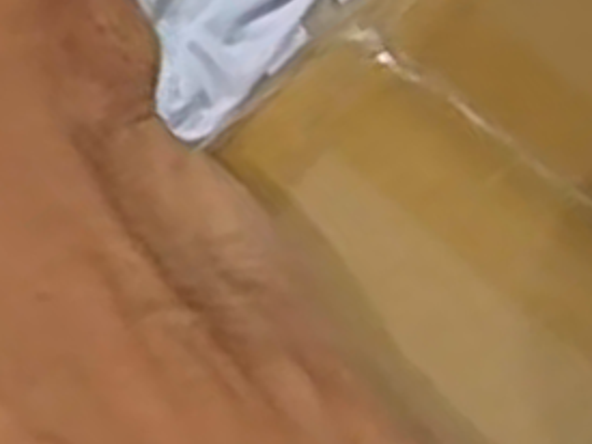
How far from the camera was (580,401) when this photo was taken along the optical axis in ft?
0.94

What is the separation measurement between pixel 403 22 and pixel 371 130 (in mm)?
24

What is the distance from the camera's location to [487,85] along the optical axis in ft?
1.03

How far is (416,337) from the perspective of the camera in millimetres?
294

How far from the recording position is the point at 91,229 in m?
0.27

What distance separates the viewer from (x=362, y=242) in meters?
0.30

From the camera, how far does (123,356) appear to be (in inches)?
9.95

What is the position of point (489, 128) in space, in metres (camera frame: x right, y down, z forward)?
(0.038, -0.018, 0.311)

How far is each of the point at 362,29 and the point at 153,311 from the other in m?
0.09

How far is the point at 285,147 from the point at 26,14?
6.0cm

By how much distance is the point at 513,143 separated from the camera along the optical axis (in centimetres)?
30.9

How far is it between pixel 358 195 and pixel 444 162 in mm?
18

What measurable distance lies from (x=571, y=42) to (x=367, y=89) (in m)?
0.04

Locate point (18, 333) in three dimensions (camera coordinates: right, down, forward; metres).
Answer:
(-0.042, 0.017, 0.252)

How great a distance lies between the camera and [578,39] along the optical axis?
12.47 inches

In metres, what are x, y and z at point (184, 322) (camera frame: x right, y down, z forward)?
(-0.018, 0.016, 0.260)

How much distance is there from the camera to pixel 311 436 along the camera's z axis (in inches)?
9.95
